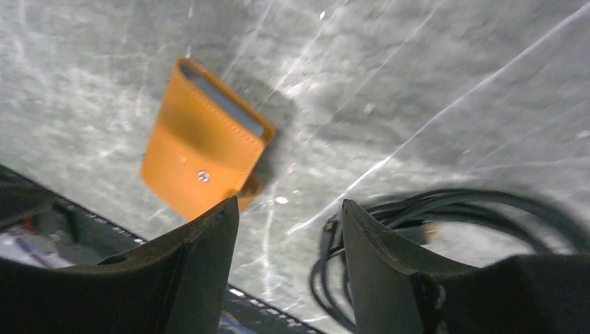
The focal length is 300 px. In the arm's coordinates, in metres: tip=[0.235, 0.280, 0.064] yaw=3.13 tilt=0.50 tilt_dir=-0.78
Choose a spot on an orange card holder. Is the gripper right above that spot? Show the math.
Orange card holder: at (211, 133)
Spot straight below the gripper: (322, 155)
Error right in the picture: about -0.059 m
Error up in the picture: about 0.017 m
Picture right, in the arm's axes = (cos(yaw), sin(yaw)) = (cos(3.13), sin(3.13)) = (-1.000, 0.012)
Picture up, in the arm's axes = (-sin(yaw), cos(yaw)) = (-0.012, -1.000)
Move = error right * picture right + error up * picture up = -0.059 * (-1.000, 0.012) + 0.017 * (-0.012, -1.000) = (0.059, -0.018) m
New position = tip + move = (0.235, 0.280) + (0.059, -0.018) = (0.294, 0.262) m
Distance to move = sqrt(0.059^2 + (-0.018)^2) = 0.062 m
Lined up (within 0.02 m)? 0.062 >= 0.02, so no
